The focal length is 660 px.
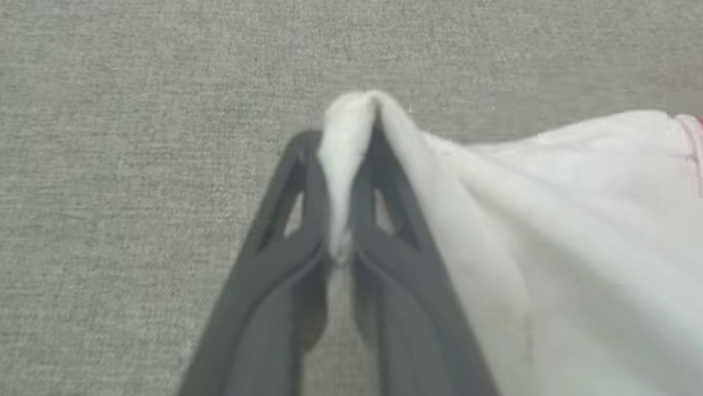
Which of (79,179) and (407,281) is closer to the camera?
(407,281)

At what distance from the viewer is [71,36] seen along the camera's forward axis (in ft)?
0.76

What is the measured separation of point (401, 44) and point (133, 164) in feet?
0.35

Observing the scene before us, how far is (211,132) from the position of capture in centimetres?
21.0

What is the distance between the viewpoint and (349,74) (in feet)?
0.75

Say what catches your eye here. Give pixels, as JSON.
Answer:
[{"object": "sleeve cuff", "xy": [608, 312]}]

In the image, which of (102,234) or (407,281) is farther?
(102,234)

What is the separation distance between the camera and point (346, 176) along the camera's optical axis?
9.1 centimetres

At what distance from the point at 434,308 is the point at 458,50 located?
0.603 feet

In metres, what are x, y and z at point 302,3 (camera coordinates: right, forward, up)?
(-0.019, 0.252, 0.077)

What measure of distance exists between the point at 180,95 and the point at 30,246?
0.216ft

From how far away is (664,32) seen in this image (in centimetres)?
25.7

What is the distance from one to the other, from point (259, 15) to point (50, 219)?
106mm

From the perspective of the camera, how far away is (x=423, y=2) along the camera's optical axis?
0.26 m

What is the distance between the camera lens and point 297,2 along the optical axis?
0.825 feet

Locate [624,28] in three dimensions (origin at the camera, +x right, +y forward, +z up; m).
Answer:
(0.112, 0.258, 0.069)

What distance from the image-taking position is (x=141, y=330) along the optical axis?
0.17 m
